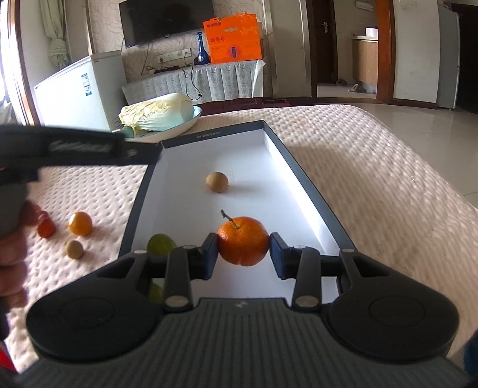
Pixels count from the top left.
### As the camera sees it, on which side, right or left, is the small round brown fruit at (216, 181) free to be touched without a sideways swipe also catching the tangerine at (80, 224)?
right

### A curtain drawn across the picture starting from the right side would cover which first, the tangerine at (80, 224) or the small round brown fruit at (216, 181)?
the small round brown fruit

